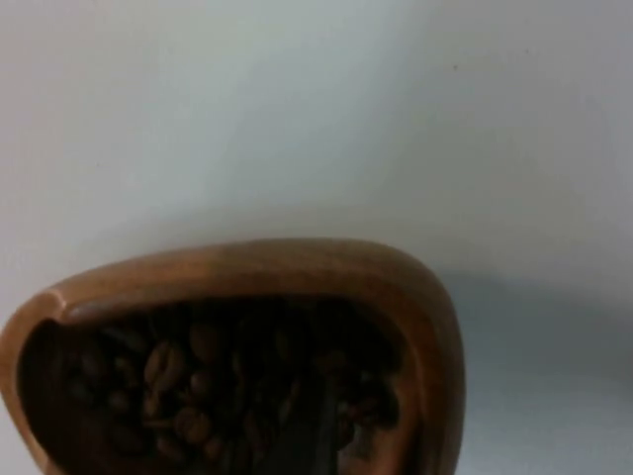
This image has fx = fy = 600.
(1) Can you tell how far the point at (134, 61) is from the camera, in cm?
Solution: 12.7
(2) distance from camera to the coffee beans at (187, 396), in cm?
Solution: 12.4
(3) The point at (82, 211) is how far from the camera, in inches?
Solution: 5.2
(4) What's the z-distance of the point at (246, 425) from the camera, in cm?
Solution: 12.6
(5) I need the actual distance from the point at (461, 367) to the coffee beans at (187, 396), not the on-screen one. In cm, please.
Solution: 5.6
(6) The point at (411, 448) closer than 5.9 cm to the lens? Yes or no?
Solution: no
